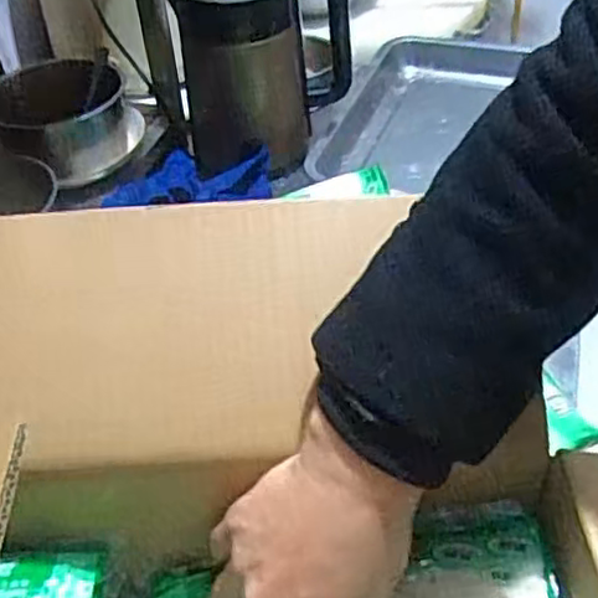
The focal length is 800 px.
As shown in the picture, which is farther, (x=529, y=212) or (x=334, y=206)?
(x=334, y=206)

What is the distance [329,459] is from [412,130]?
0.721 meters

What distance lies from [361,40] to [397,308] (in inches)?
34.97

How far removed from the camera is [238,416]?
45.3cm

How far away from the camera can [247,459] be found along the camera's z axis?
0.450 m

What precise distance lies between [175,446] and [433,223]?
18.8 centimetres

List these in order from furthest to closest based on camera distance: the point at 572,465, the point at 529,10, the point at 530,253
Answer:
the point at 529,10, the point at 572,465, the point at 530,253

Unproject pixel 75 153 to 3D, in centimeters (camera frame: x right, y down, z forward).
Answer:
(-24.3, -16.0, 86.6)

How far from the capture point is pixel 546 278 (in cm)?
36.2

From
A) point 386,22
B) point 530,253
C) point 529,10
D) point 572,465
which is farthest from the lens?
point 529,10

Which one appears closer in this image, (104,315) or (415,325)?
(415,325)

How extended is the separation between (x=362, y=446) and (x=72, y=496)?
0.606 ft

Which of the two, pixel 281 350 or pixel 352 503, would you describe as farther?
pixel 281 350

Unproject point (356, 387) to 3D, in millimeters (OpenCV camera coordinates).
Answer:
(27, 41, 382)

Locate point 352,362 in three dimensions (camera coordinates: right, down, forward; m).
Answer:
(0.026, 0.030, 0.391)

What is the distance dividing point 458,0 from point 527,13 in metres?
0.790

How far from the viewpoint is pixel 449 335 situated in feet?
1.217

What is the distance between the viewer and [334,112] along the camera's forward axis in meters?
0.991

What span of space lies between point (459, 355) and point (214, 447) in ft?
0.509

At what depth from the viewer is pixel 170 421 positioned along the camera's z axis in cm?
45.2

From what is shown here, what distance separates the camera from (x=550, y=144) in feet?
1.199

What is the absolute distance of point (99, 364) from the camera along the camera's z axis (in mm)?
463

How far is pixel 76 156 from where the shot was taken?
2.845 ft
